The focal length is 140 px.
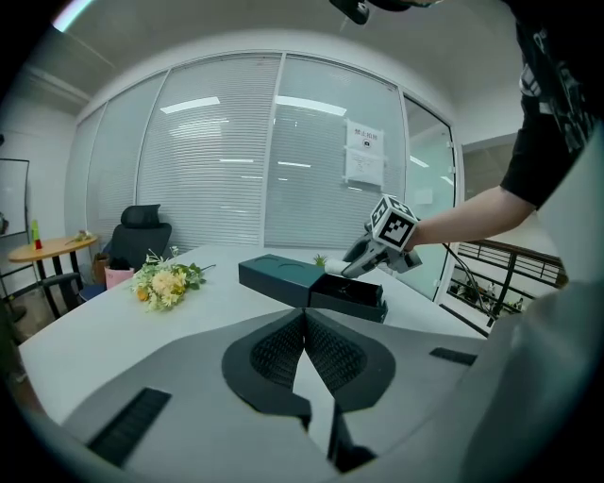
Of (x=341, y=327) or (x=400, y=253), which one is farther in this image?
(x=400, y=253)

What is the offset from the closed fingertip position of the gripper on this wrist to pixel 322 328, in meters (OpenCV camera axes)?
(0.005, 0.005, -0.025)

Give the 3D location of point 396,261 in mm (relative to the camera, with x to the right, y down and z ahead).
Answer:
(205, 46, 275)

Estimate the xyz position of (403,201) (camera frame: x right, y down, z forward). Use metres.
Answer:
(0.867, -0.337, 1.053)

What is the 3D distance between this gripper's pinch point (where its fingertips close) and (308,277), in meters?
0.259

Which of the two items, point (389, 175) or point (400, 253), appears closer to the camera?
point (400, 253)

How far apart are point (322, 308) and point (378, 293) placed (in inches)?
6.56

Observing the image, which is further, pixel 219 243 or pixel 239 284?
pixel 219 243

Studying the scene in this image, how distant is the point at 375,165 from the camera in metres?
0.956

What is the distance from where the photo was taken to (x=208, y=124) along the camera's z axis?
2.423 feet

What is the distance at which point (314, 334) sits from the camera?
3.62 inches

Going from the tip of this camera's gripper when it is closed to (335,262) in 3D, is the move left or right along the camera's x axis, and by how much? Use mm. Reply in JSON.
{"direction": "right", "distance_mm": 73}

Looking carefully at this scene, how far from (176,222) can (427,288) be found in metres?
2.710

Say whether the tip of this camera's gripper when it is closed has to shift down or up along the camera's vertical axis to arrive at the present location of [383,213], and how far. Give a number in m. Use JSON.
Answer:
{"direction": "up", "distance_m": 0.103}

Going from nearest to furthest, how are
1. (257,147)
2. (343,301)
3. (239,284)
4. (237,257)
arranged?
(343,301) < (239,284) < (237,257) < (257,147)

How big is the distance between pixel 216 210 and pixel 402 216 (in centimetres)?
100.3

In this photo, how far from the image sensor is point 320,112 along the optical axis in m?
0.837

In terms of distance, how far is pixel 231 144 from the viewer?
0.797m

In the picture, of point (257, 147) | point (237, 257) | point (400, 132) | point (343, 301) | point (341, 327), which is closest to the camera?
point (341, 327)

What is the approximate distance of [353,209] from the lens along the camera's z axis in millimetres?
1000

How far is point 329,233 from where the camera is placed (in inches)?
39.64

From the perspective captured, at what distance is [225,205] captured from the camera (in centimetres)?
86.6

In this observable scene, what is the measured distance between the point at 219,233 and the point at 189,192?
368 millimetres

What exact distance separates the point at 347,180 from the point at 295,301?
915mm

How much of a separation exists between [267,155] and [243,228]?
1.678ft

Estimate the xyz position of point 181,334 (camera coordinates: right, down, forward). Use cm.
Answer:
(-23.1, 18.1, 19.4)

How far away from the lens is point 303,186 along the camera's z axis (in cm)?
92.1
